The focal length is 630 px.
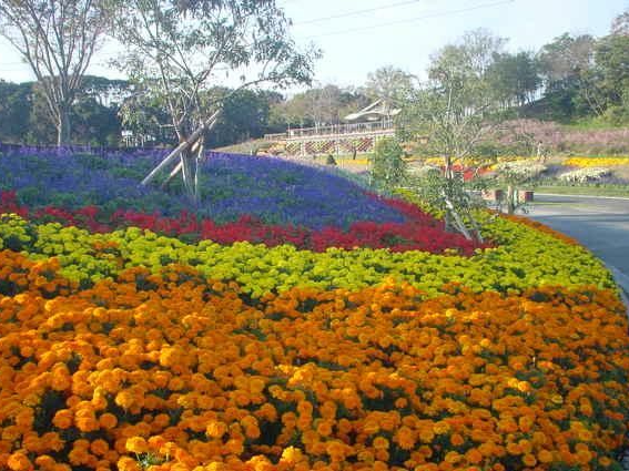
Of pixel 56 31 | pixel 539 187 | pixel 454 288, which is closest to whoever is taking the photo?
pixel 454 288

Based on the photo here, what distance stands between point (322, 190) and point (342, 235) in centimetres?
428

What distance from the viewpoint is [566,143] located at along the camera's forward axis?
37819 millimetres

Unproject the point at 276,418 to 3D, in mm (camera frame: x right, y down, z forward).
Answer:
(-196, 948, 3263)

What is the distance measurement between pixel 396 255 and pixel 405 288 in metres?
1.68

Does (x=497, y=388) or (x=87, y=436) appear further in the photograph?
(x=497, y=388)

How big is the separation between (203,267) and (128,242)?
1.26 m

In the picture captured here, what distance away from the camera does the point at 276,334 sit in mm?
4683

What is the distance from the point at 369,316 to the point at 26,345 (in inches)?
105

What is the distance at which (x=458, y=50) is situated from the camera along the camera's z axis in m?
10.8

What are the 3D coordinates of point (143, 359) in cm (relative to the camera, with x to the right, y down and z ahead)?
(-95, 69, 348)

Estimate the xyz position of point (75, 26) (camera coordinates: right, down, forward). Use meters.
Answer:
(-6.92, -6.08, 18.17)

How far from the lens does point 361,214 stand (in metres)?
11.1

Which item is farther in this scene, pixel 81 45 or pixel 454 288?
pixel 81 45

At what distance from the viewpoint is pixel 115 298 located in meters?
4.88

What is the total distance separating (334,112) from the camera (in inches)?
2374

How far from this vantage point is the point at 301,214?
10.4 metres

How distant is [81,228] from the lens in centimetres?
761

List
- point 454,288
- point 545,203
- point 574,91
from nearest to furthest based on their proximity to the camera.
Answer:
point 454,288 → point 545,203 → point 574,91

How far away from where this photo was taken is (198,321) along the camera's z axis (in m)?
4.23

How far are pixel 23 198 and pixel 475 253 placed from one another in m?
6.19

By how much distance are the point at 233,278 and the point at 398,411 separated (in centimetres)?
289

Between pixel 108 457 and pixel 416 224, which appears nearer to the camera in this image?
pixel 108 457
